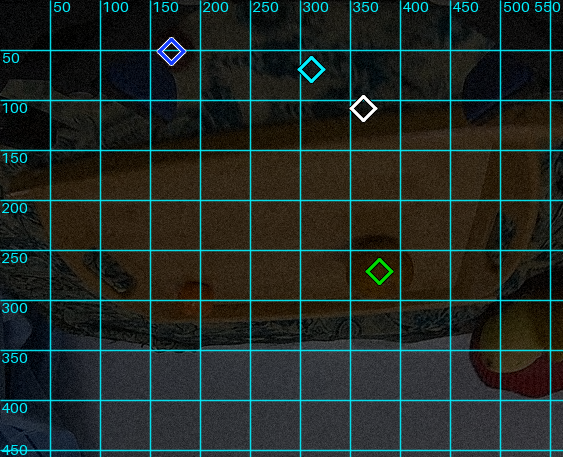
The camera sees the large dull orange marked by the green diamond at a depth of 326 millimetres.
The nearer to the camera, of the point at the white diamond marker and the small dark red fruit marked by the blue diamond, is the small dark red fruit marked by the blue diamond.
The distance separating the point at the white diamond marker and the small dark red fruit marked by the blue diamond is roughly 113 millimetres.
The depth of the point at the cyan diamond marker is 233 millimetres.
